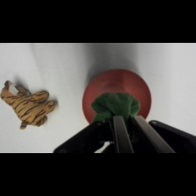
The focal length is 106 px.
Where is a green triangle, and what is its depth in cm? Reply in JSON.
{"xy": [115, 106], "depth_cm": 14.0}
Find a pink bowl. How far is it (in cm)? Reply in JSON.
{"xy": [141, 93], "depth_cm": 28.7}
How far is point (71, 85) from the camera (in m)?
0.31
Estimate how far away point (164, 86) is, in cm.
31.5
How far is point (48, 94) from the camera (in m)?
0.32
